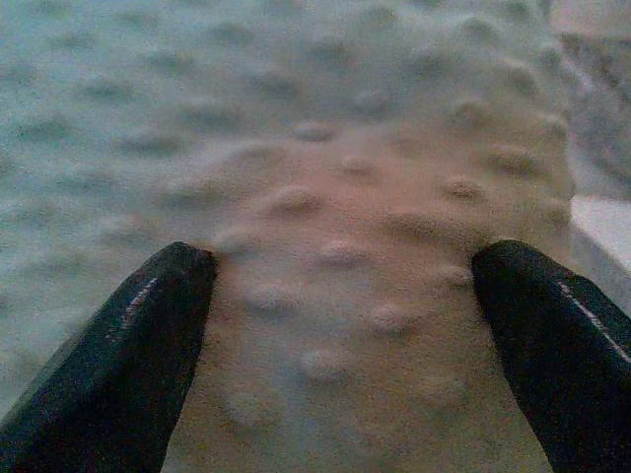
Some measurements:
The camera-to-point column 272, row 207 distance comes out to 99 mm.
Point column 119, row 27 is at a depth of 110 mm.
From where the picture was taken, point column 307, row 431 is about 83 mm away.
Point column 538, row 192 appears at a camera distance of 108 mm.
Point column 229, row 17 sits 110 mm from the camera.
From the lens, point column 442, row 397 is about 86 mm away.
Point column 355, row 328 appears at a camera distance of 89 mm.
